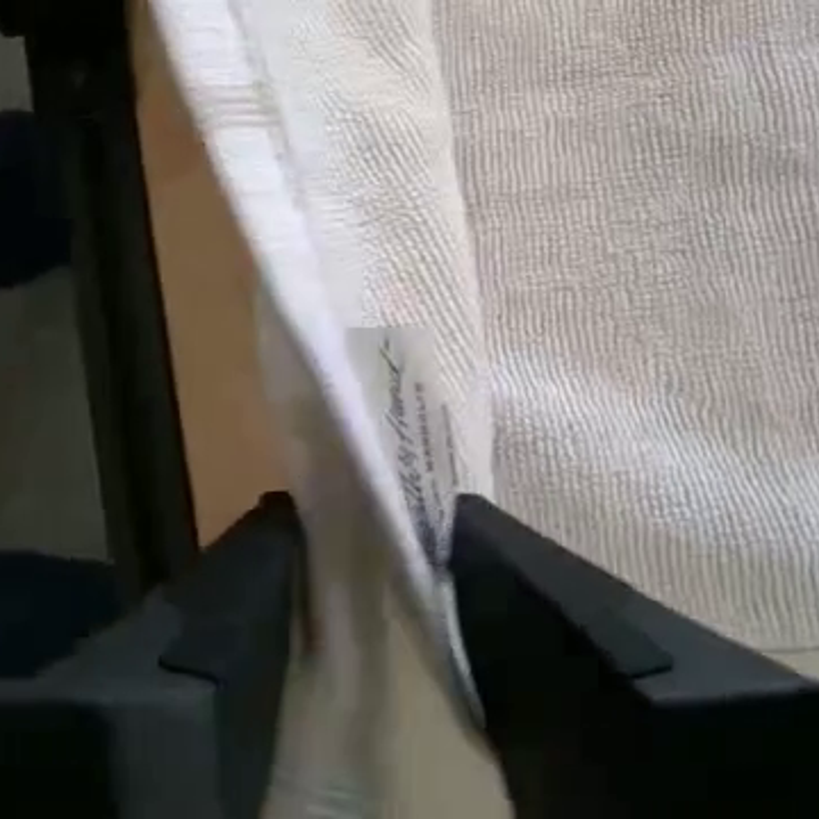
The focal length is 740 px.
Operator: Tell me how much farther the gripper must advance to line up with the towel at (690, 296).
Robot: 4.9 centimetres.
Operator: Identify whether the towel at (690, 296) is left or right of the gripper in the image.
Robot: Right.
